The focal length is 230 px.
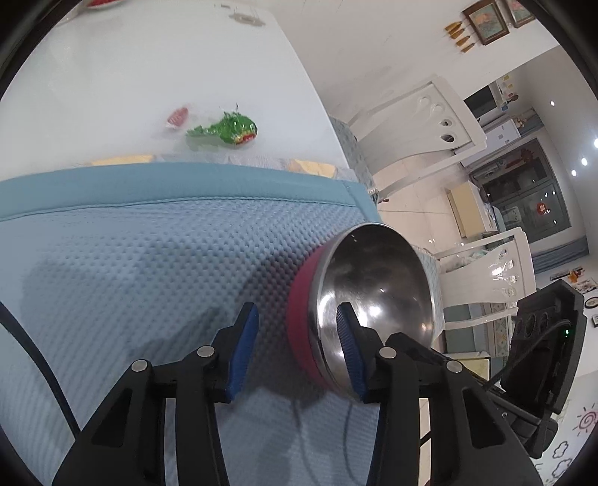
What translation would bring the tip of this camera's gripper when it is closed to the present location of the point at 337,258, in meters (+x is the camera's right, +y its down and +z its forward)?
(0.030, -0.028, 0.034)

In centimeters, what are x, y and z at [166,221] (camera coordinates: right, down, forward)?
(-8.6, -1.9, 13.5)

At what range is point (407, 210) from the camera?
5.667 feet

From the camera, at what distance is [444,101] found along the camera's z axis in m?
0.578

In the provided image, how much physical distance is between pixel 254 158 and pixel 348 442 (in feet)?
0.909

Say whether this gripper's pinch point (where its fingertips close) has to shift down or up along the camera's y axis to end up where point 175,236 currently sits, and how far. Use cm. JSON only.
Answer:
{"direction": "up", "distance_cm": 4.3}

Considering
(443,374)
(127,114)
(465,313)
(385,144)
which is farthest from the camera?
(465,313)

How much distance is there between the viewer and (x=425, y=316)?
15.8 cm

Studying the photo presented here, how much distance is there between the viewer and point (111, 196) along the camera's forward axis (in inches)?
4.56

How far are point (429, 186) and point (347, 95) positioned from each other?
6.425 ft

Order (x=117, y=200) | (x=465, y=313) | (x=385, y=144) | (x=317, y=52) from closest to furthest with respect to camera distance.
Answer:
(x=117, y=200)
(x=317, y=52)
(x=385, y=144)
(x=465, y=313)

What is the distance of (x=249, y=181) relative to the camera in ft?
0.578

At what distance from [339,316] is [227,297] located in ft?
0.242

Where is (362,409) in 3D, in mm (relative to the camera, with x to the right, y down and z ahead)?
(61, 148, 168)

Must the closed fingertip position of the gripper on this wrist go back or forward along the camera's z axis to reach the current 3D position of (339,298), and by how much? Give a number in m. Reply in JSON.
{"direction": "forward", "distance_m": 0.039}

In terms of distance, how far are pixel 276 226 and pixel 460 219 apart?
3.084 meters

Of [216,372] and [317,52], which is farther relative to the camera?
[317,52]

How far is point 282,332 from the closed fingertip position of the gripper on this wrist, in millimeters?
36

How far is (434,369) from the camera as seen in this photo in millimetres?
67

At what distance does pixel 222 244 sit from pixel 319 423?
0.160 meters

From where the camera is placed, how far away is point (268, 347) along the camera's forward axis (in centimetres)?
14.8

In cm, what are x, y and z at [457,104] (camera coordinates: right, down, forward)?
(57.8, -51.8, 54.5)

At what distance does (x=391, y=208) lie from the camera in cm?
159.7

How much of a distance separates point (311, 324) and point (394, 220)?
1.644m

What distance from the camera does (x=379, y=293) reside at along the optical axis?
0.574ft

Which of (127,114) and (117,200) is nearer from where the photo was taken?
(117,200)

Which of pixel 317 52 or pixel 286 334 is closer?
pixel 286 334
